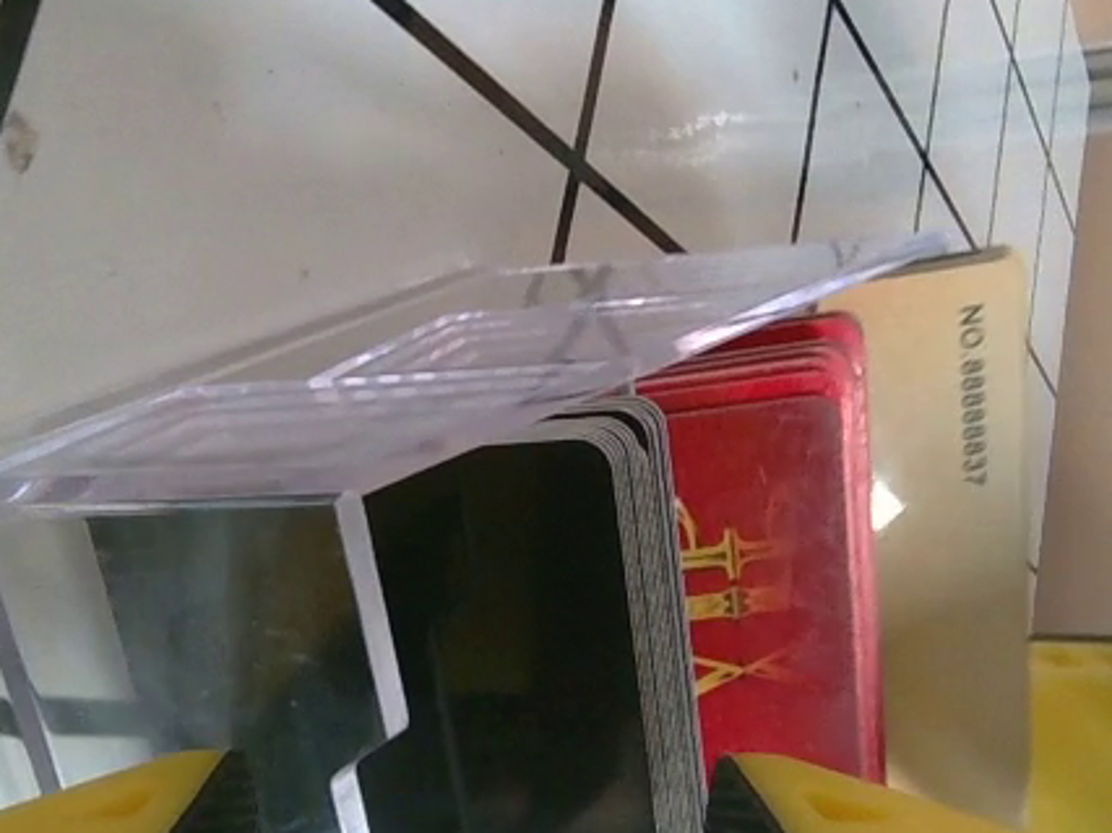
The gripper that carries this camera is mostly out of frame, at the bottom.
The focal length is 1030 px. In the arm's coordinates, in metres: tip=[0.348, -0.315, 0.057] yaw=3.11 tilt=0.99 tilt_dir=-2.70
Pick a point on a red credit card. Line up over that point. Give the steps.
Red credit card: at (764, 412)
Going straight down, the gripper lands at: (157, 696)
Error right in the picture ~ 0.038 m
Error up in the picture ~ 0.034 m
Picture right, in the arm's axes = (cos(yaw), sin(yaw)) = (cos(3.11), sin(3.11)) = (-1.000, 0.032)
Picture up, in the arm's axes = (-sin(yaw), cos(yaw)) = (-0.032, -1.000)
Move = error right * picture right + error up * picture up = 0.038 * (-1.000, 0.032) + 0.034 * (-0.032, -1.000) = (-0.039, -0.033) m
Goal = tip + move = (0.348, -0.315) + (-0.039, -0.033) = (0.309, -0.348) m
Distance to move = sqrt((-0.039)**2 + (-0.033)**2) = 0.051 m
Lined up already (within 0.02 m)? 0.051 >= 0.02, so no
